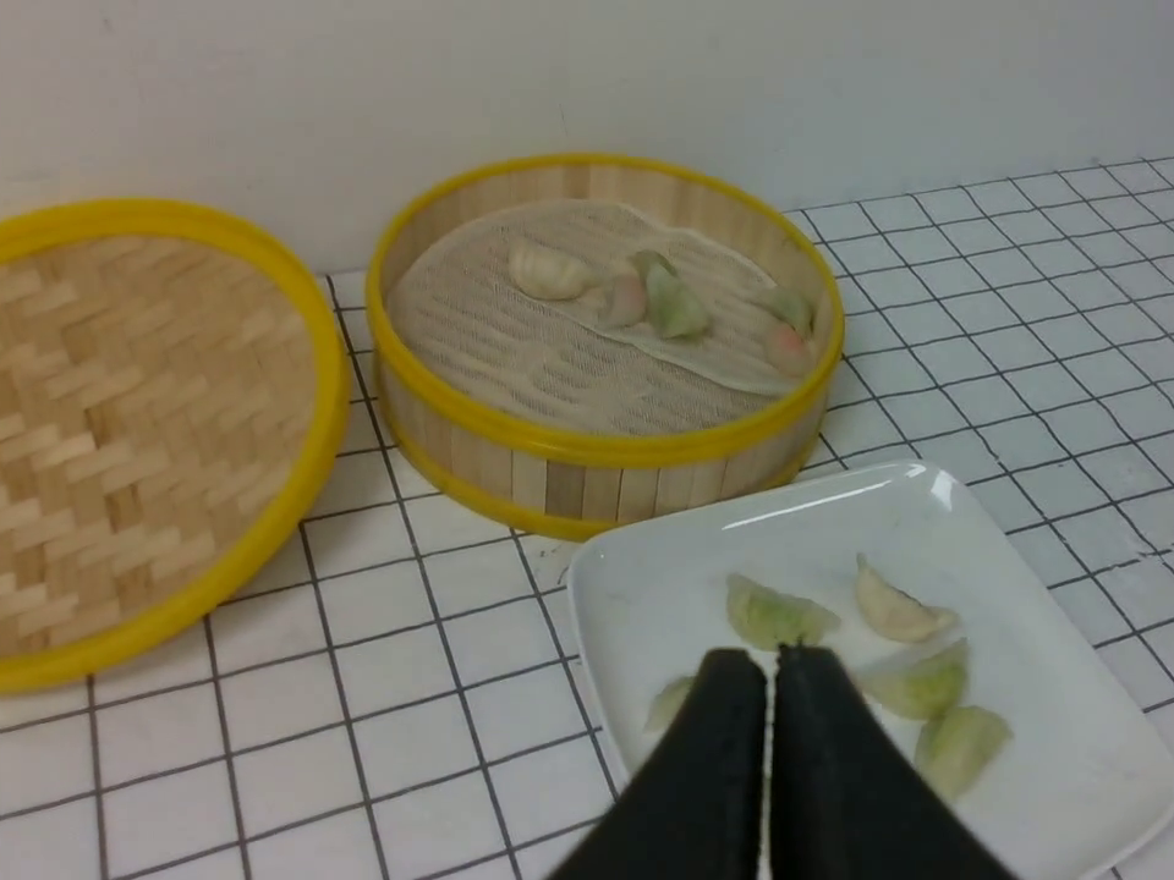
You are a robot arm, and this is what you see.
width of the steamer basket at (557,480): 26 cm
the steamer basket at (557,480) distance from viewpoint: 53 cm
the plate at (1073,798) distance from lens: 50 cm
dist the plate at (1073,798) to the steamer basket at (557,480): 28 cm
